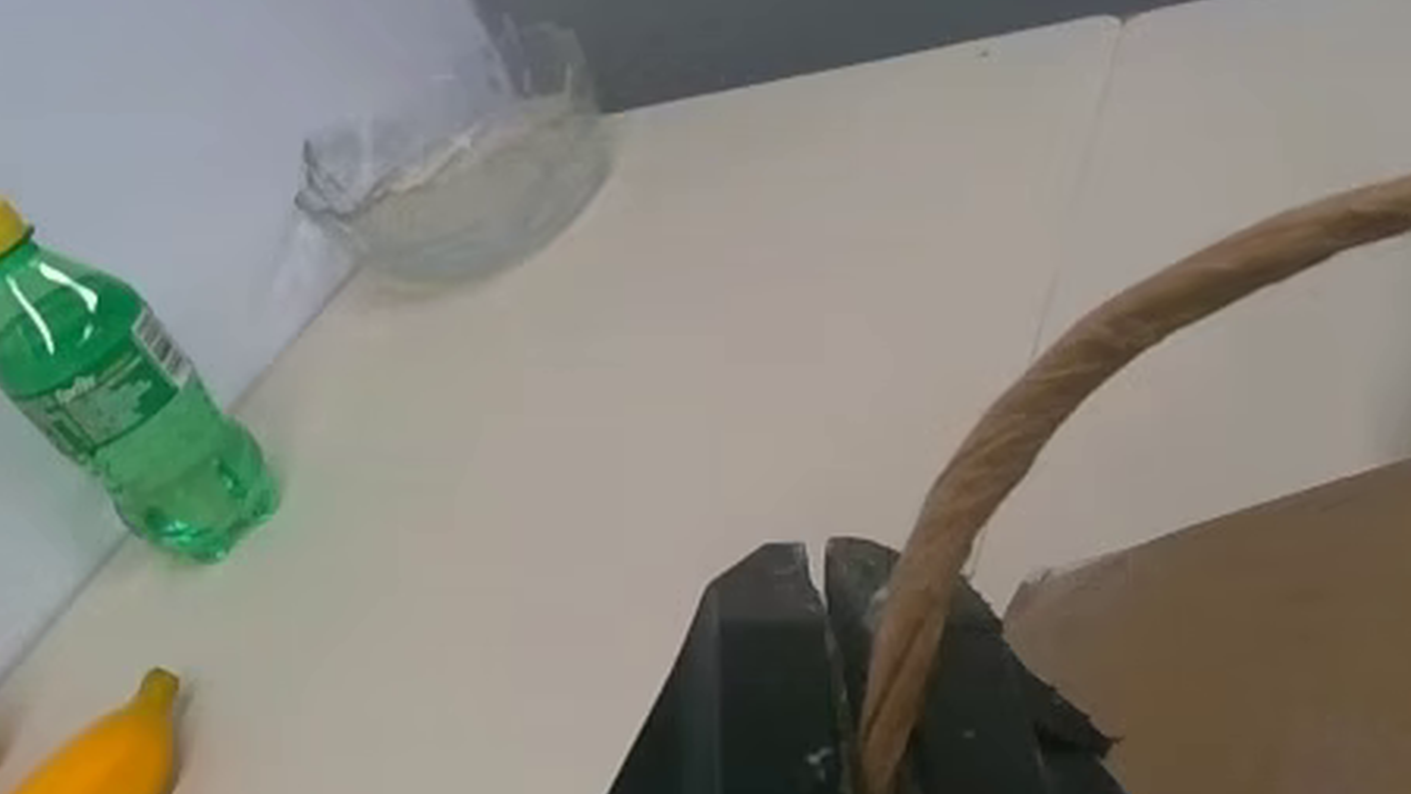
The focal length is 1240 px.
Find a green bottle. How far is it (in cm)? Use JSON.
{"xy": [79, 353], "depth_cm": 45.5}
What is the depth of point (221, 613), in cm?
48.7
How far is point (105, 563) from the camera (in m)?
0.556
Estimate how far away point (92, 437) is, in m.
0.469
